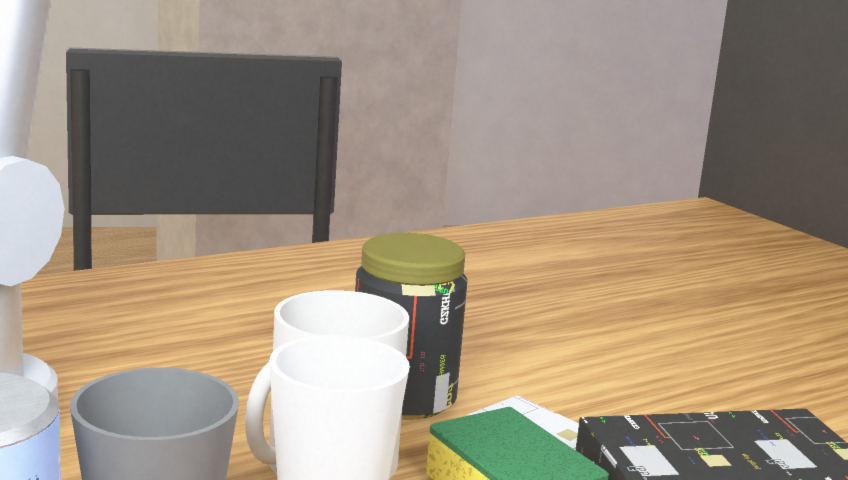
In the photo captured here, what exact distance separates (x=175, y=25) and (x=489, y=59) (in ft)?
4.213

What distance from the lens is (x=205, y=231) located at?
2890 millimetres

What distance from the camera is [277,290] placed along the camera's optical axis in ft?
3.235

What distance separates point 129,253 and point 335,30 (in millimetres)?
1015

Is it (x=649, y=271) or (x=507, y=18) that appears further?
(x=507, y=18)

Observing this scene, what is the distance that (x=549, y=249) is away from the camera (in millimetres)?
1152

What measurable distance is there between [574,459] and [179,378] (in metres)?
0.227

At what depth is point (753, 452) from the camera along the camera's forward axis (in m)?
0.692

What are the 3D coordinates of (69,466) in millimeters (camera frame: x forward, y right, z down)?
(683, -206, 132)

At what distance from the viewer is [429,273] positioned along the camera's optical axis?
2.431ft

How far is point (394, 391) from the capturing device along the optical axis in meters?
0.573

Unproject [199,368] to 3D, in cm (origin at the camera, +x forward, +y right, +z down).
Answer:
(82.6, -15.8, 9.0)

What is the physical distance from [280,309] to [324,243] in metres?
0.432

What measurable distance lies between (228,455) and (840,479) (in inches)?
13.68

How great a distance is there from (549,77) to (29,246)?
3.346 m

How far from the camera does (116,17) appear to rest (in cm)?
349.7

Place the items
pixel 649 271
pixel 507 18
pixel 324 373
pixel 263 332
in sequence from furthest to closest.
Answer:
pixel 507 18 → pixel 649 271 → pixel 263 332 → pixel 324 373

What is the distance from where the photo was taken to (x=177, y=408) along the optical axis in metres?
0.603

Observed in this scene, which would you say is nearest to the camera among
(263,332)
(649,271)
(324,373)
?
(324,373)

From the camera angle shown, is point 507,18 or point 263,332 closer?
point 263,332

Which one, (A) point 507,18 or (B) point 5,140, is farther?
(A) point 507,18

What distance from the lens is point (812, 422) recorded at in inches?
29.02

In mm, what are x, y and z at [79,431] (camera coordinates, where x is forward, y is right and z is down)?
(542, -159, 89)
